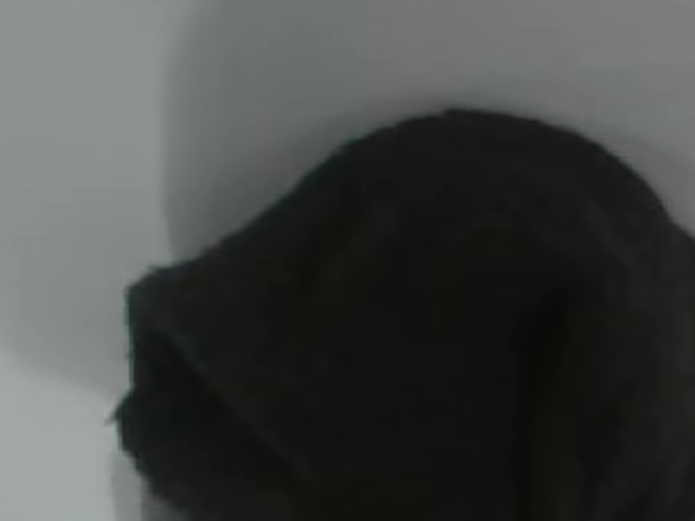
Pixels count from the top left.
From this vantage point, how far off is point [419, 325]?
10.7 centimetres
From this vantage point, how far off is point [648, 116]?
11.4 centimetres
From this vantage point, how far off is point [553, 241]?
11.0 centimetres
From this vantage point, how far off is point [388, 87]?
11.8 centimetres
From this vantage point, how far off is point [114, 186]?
12.8 centimetres
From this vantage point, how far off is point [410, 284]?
11.0 centimetres
